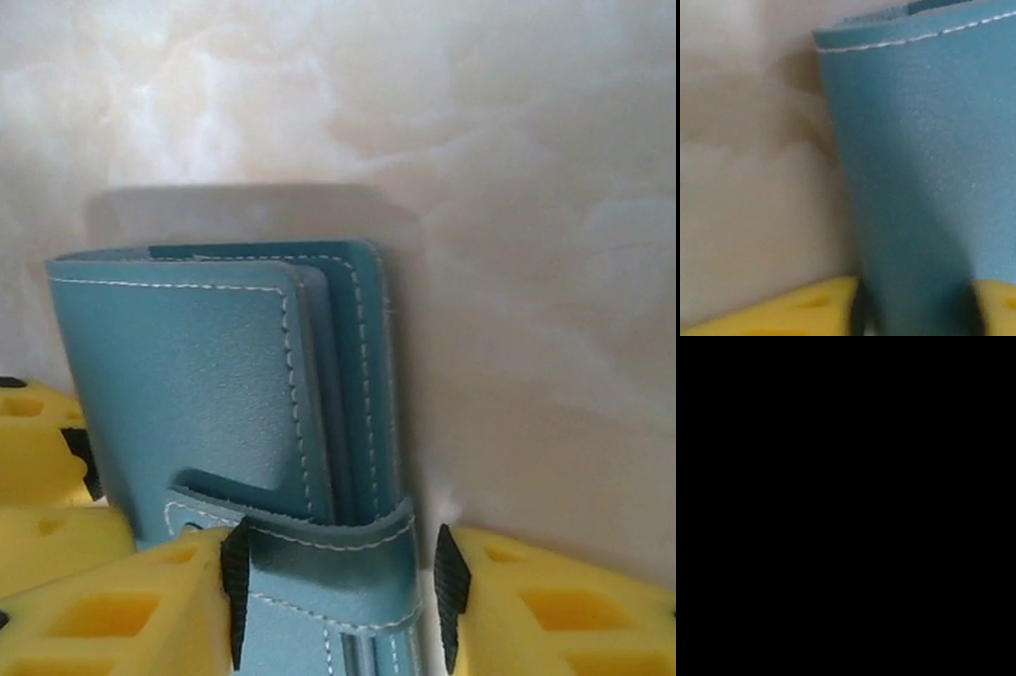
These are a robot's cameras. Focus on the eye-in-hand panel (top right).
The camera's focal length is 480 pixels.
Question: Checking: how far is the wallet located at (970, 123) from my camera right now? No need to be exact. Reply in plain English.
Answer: 8 cm from the camera.

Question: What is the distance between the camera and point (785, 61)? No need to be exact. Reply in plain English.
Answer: 8 cm from the camera.

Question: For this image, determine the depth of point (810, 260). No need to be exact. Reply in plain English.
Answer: Somewhere near 9 cm.

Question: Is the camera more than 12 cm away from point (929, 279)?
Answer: No

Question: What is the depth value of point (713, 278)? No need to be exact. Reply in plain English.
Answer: About 8 cm from the camera.

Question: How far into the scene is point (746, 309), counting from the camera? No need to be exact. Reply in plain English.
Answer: Around 8 cm.

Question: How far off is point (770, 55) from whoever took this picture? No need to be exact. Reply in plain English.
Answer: 8 cm, roughly.

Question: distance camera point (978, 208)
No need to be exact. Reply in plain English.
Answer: It's 9 cm away.

